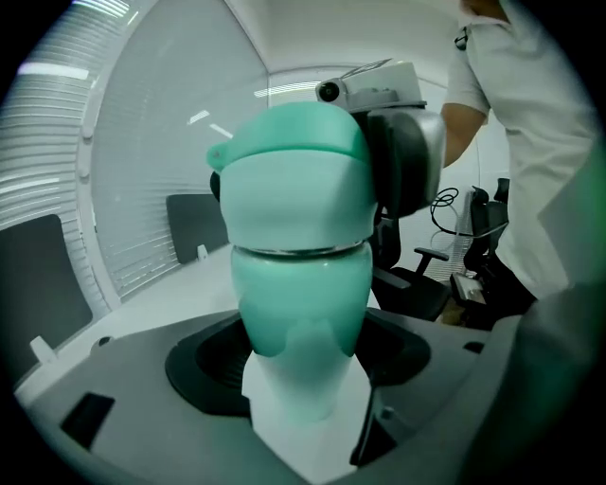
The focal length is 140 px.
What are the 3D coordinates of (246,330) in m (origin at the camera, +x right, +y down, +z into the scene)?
(-0.029, 0.046, 0.064)

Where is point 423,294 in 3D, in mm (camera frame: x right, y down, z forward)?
(647, 286, 607)

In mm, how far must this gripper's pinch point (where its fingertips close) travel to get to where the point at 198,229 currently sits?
564

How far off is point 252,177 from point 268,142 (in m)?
0.011

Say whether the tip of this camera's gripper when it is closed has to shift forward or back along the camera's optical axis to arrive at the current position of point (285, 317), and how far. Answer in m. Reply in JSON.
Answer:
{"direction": "back", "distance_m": 0.063}

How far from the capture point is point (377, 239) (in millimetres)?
905

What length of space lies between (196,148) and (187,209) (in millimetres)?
282

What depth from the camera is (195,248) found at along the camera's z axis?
47.0 centimetres

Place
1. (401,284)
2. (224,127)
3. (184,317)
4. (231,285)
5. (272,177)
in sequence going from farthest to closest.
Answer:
(224,127) > (401,284) > (231,285) > (184,317) > (272,177)

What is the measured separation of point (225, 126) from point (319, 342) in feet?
3.182

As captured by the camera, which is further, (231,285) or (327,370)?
(231,285)

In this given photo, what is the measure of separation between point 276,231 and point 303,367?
6.7cm

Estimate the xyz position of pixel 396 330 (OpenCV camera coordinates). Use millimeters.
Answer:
(39, 37, 48)

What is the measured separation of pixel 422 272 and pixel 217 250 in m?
1.218

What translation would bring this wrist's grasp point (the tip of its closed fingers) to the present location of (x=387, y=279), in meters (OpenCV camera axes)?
(0.358, 0.116, 0.444)

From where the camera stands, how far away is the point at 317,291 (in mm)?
43

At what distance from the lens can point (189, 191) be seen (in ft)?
1.516

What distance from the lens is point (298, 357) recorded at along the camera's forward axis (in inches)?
2.14

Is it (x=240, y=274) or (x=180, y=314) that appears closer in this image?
(x=240, y=274)

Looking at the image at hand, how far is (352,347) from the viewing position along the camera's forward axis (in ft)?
0.210

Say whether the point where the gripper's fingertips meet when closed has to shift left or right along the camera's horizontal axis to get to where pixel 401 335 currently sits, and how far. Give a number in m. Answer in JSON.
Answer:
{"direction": "right", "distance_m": 0.031}

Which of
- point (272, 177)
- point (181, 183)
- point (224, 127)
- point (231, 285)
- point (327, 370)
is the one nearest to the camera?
point (272, 177)

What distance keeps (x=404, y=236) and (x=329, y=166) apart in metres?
1.581

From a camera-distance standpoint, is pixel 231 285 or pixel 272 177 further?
pixel 231 285

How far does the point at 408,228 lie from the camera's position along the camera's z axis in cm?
122.1

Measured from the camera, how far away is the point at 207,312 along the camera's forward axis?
243 millimetres

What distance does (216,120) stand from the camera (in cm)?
52.6
